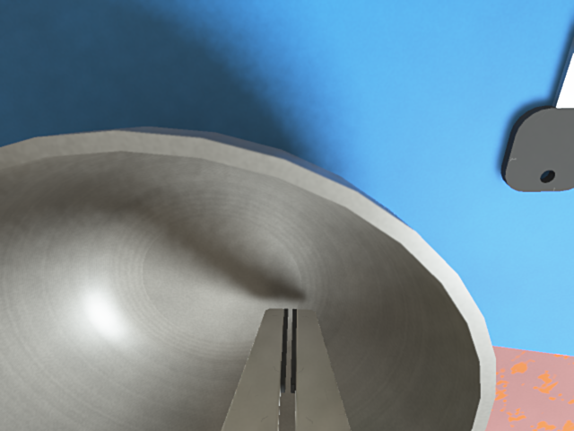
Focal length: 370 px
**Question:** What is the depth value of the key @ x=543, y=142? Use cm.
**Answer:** 10.0

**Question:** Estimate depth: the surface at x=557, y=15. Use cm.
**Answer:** 8.7

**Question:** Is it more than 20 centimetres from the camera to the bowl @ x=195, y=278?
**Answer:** No.

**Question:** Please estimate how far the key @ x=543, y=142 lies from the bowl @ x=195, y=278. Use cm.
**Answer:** 11.1

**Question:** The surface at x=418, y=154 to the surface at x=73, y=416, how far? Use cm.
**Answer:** 13.8

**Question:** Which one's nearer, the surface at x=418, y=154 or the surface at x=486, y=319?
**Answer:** surface at x=418, y=154

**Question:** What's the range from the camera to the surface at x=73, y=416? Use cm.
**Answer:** 12.3

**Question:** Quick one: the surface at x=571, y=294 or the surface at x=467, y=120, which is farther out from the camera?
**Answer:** surface at x=571, y=294

